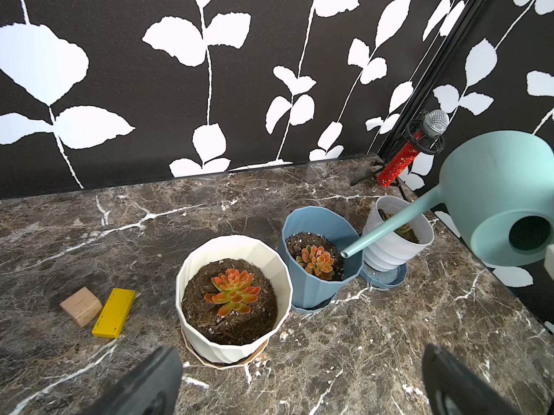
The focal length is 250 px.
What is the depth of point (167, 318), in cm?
36.7
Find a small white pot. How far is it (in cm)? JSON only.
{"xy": [224, 247], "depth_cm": 34.5}
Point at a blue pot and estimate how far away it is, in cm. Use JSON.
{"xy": [311, 219], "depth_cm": 44.4}
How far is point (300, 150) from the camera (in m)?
0.73
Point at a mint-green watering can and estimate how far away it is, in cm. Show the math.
Pixel: (498, 188)
Opposite edges: (481, 260), (488, 132)
Size in the image = √((488 − 481)² + (260 − 132)²) = 128 px
Physical size ≈ 16.8 cm
Depth = focal length × physical size ÷ size in the image = 250 × 16.8 ÷ 128 = 32.8 cm
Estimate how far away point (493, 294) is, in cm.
63.4
